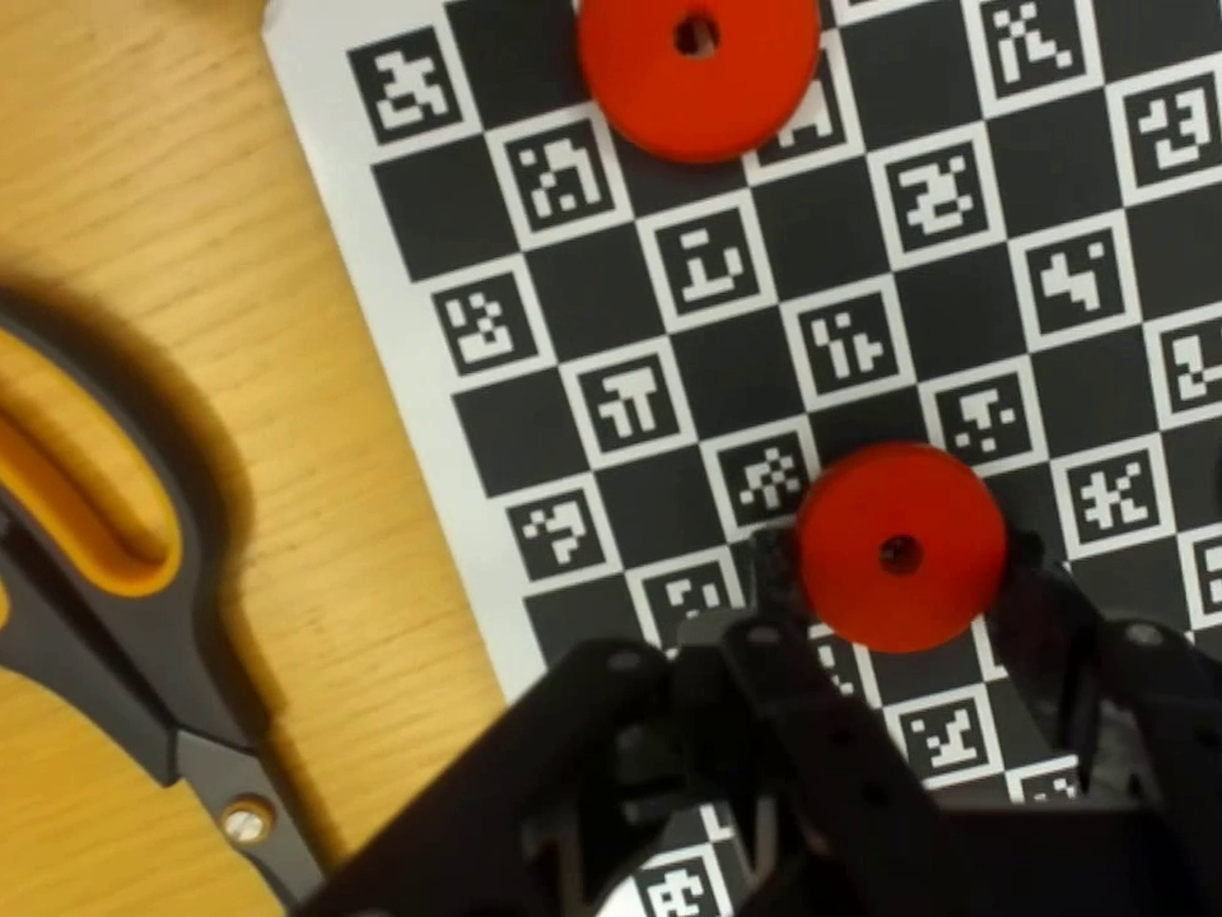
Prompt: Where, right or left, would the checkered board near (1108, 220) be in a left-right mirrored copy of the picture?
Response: left

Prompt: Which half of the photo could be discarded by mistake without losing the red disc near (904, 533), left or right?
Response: left

